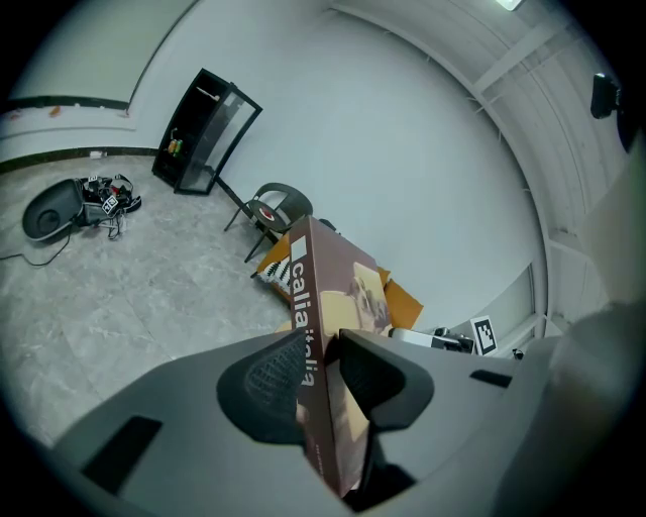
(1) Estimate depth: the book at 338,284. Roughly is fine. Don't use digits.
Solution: one hundred twenty-seven millimetres
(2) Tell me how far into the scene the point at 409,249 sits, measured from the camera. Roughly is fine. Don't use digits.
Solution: one thousand four hundred twenty-nine millimetres
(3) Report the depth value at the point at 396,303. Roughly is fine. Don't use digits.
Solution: one thousand four hundred thirty-eight millimetres
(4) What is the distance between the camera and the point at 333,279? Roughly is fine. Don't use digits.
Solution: one hundred twenty-five millimetres
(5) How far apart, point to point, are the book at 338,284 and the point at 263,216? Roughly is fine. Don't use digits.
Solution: one thousand two hundred twenty millimetres
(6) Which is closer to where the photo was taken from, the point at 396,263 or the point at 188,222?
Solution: the point at 188,222
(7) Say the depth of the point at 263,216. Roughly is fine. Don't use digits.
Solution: one thousand one hundred ninety-three millimetres
